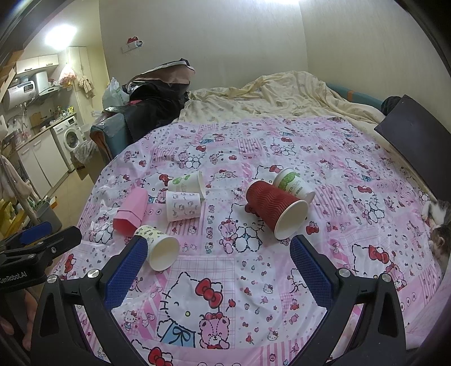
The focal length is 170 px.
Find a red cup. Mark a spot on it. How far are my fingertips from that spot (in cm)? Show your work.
Where the fingertips would meet: at (219, 234), depth: about 12.9 cm
Red cup: at (282, 211), depth: about 27.8 cm
Ahead = object depth - fingertip depth = 27.8 - 12.9 = 14.9 cm
Right of the fingertips: about 10.7 cm
Down from the fingertips: about 0.5 cm
Distance = sqrt(ahead^2 + right^2 + down^2) = sqrt(14.9^2 + 10.7^2 + 0.5^2) = 18.4 cm
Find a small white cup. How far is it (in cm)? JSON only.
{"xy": [163, 248], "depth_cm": 27.7}
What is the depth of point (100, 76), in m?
2.296
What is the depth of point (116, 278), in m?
0.069
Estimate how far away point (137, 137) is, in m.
0.706
